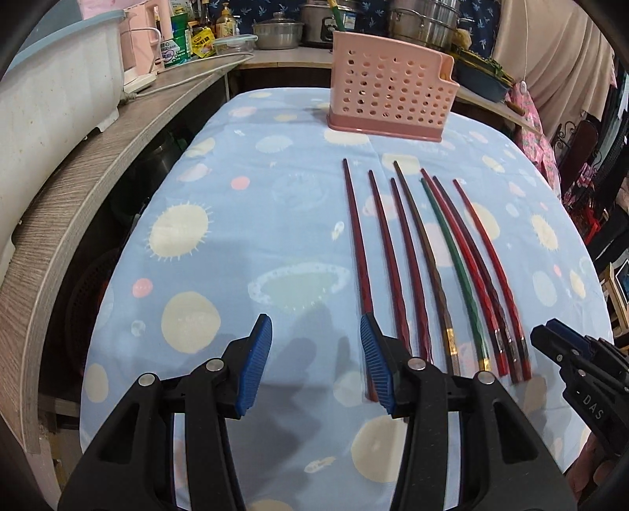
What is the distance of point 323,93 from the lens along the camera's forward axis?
0.404 m

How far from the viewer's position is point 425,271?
0.604 feet

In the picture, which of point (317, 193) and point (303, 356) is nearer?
point (303, 356)

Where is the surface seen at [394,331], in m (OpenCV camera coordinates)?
(0.055, 0.053, 0.156)

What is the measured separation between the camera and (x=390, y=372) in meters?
0.074

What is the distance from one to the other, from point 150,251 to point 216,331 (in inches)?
4.05

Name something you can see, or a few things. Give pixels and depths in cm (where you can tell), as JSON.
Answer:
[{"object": "green stick", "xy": [334, 12]}, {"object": "counter", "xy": [117, 130]}, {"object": "green chopstick", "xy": [455, 254], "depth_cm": 19.1}]

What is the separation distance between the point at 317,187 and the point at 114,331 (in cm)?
22.8

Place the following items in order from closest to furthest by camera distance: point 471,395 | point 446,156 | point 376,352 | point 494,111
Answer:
point 471,395, point 376,352, point 446,156, point 494,111

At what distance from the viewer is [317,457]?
108 millimetres

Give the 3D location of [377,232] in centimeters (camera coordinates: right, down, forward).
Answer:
(5.4, -1.9, 20.3)

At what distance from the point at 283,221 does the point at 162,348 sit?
14.2cm

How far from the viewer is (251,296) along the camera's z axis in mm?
165

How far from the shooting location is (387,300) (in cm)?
16.9

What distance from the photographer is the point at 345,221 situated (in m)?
0.208

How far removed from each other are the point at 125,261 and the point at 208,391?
0.606 ft

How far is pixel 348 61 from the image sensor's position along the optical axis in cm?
22.6
